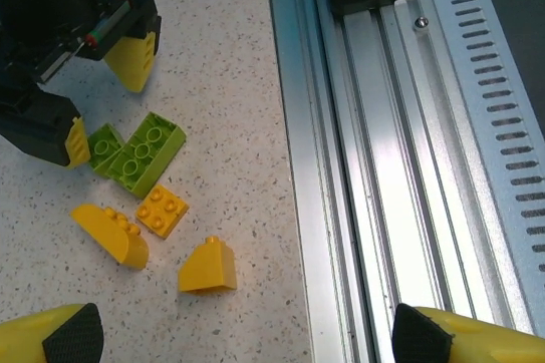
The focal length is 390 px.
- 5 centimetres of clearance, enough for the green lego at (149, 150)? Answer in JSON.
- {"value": true}
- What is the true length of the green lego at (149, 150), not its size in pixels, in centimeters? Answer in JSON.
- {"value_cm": 6.3}
